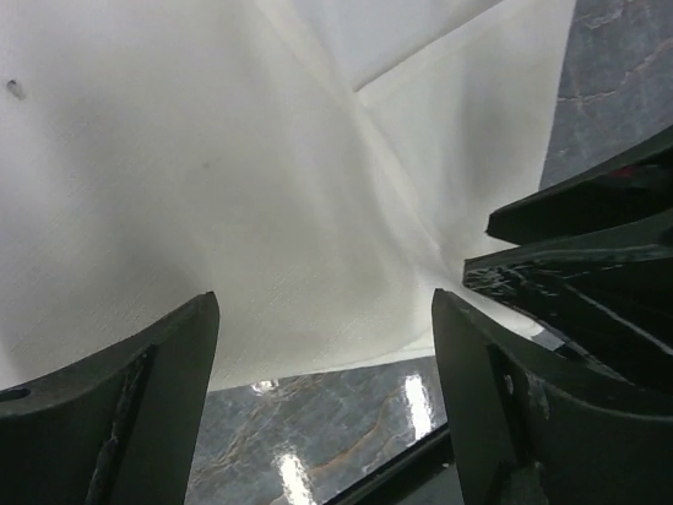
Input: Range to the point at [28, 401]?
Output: approximately 7.0 centimetres
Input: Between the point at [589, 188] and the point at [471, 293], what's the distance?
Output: approximately 8.2 centimetres
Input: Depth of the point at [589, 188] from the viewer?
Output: approximately 17.6 centimetres
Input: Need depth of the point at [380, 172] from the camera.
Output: approximately 20.4 centimetres
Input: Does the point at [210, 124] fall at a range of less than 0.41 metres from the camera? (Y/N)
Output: Y
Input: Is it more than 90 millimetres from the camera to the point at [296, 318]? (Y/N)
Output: Y
